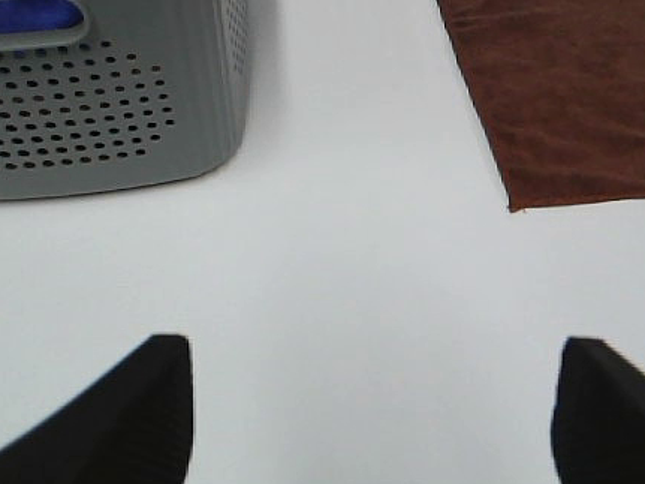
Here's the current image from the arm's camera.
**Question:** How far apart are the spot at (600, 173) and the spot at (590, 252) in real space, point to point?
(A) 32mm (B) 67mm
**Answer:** B

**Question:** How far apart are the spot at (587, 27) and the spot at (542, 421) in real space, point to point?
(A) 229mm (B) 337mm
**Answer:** B

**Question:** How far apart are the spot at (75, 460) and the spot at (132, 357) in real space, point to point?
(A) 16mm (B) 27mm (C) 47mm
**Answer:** B

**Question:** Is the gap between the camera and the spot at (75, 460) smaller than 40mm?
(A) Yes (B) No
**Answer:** B

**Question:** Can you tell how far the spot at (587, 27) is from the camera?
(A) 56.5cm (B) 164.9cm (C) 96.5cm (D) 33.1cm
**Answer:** A

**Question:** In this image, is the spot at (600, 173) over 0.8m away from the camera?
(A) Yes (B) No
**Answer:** B

